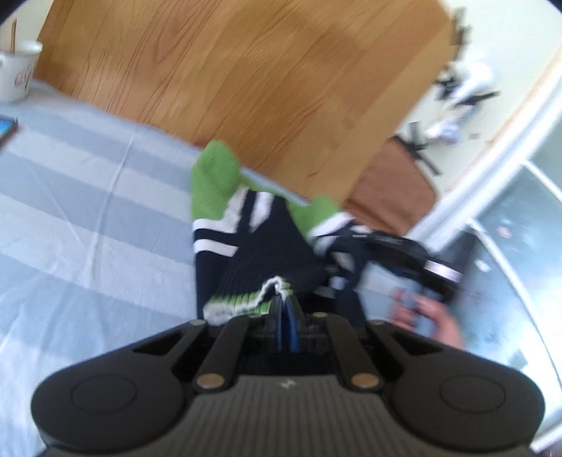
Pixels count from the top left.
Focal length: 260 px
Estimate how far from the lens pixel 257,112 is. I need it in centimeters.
I'd say 42.0 cm.

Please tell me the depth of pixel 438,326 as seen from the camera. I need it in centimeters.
Looks like 23.5 cm.

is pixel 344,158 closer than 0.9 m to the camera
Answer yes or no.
Yes.

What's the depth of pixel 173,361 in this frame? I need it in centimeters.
About 6.3 cm from the camera.

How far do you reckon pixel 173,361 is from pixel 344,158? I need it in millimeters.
~523 mm

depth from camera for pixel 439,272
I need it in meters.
0.243 m, roughly.

